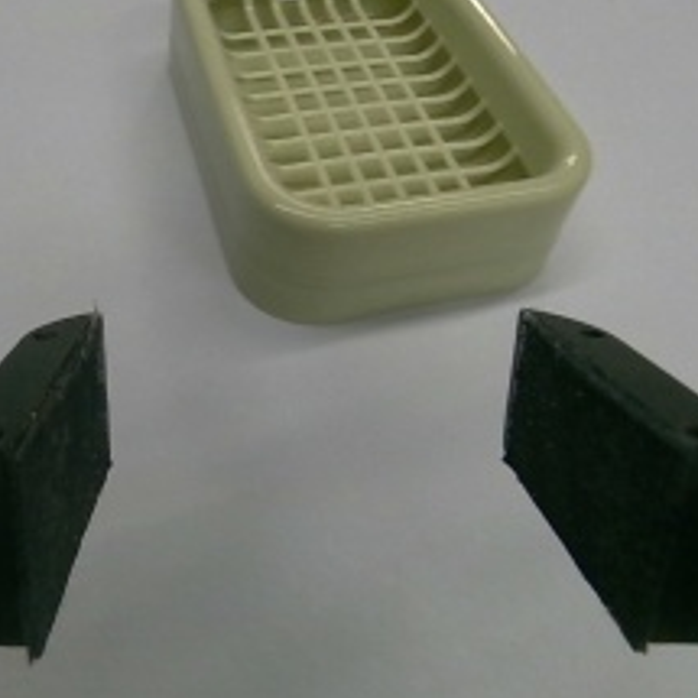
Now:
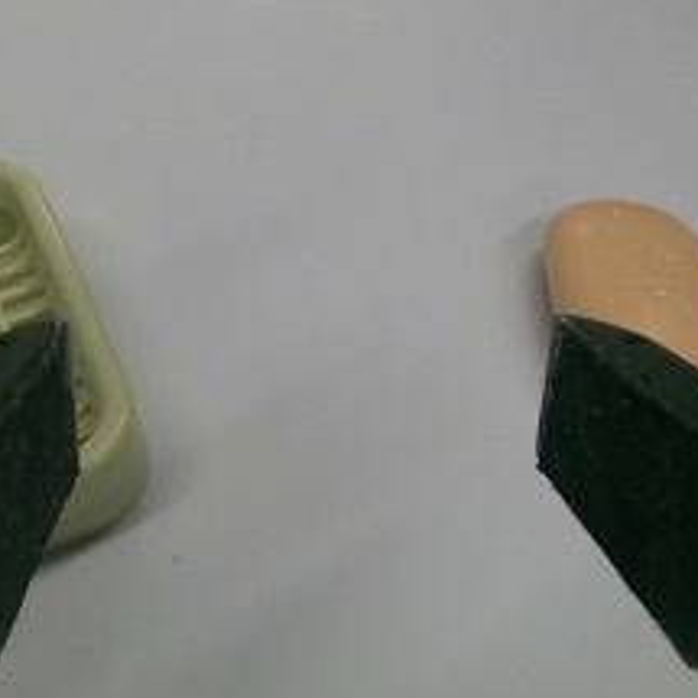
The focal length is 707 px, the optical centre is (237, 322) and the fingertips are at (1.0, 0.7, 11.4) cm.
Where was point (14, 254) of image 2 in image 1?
[405, 27]
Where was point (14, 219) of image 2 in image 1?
out of view
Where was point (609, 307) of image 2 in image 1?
out of view
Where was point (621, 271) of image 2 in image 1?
out of view
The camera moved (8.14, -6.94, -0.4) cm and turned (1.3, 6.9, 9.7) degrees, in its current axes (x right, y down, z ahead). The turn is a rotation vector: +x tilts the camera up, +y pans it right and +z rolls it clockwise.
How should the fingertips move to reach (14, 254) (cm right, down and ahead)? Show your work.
Same point in image 1: (405, 27)
Lens distortion: small
Without the rotation = (405, 27) rotated by (-1.3, -6.9, -9.7) degrees = (267, 34)
Disparity in x = 267 - 14 = 253 px
Pixels from centre = 267 - 237 = 30 px
Depth = (focal length · move right - pixels from centre · move ahead) / disparity = (707 · 8.14 - 30 · (-0.4)) / 253 = (5754.98 - (-12)) / 253 = 5766.98 / 253 = 22.8 cm
Right of the camera = (x - centre x) · depth / focal length = (14 - 237) · 22.8 / 707 = -7.2 cm
Down from the camera = (y - centre y) · depth / focal length = (254 - 322) · 22.8 / 707 = -2.2 cm
From the fingertips = (right, down, depth) - fingertips = (-7.2, -2.2, 22.8) - (1.0, 0.7, 11.4) = (-8.2, -2.9, 11.4) cm
If I closed now, would that point be between the fingertips? no
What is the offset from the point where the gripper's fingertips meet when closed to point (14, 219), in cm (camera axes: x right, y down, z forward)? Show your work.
Same point in image 1: out of view, so can't triangulate
Depth ≈ 23.2 cm
Right of the camera = (x - centre x) · depth / focal length = (14 - 237) · 23.2 / 707 = -7.3 cm
Down from the camera = (y - centre y) · depth / focal length = (219 - 322) · 23.2 / 707 = -3.4 cm
From the fingertips = (right, down, depth) - fingertips = (-7.3, -3.4, 23.2) - (1.0, 0.7, 11.4) = (-8.3, -4.1, 11.8) cm
If I closed now, would that point be between the fingertips? no
